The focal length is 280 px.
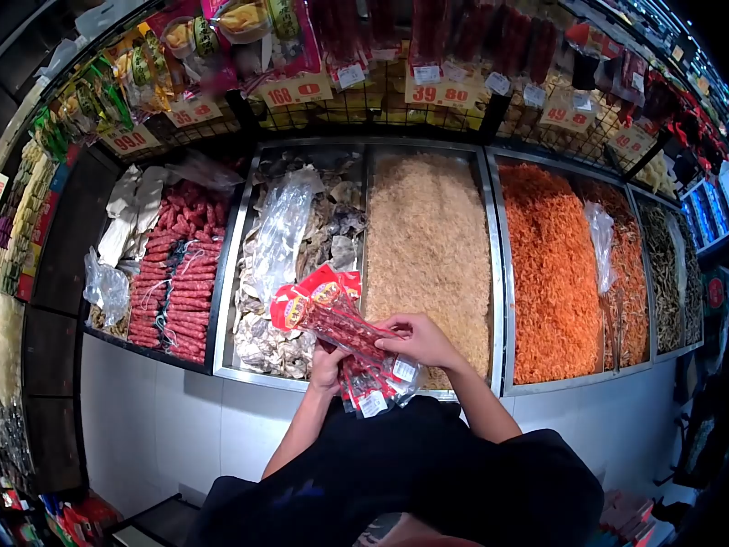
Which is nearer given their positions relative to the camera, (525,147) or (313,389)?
(313,389)

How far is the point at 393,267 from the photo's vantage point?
0.724m

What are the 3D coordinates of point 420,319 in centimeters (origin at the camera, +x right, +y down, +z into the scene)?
(9.1, 7.4, 44.4)

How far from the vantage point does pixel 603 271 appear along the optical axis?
683mm

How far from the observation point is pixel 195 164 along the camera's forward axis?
0.841m

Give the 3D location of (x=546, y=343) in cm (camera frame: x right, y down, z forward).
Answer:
(54.0, 19.9, 67.7)

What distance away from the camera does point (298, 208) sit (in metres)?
0.640

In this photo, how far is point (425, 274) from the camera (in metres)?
0.679

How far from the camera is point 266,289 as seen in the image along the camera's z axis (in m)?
0.596

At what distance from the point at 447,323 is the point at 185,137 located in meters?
1.135

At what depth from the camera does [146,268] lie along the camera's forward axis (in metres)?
0.760

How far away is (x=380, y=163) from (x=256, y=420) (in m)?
1.627

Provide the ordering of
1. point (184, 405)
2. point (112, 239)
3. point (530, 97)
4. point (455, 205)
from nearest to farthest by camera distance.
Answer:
point (530, 97) → point (455, 205) → point (112, 239) → point (184, 405)

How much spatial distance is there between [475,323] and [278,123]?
88.6cm

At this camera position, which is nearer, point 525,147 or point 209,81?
point 209,81

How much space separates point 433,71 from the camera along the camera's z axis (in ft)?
1.489

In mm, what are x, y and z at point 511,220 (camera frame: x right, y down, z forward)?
(464, -163, 781)

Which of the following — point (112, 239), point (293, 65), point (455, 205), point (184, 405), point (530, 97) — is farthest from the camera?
point (184, 405)

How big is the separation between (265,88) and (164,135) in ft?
1.717

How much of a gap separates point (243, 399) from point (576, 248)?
189.2cm

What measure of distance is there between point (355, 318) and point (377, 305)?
0.892 ft

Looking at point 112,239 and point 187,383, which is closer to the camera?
point 112,239

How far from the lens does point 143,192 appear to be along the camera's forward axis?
86.8cm
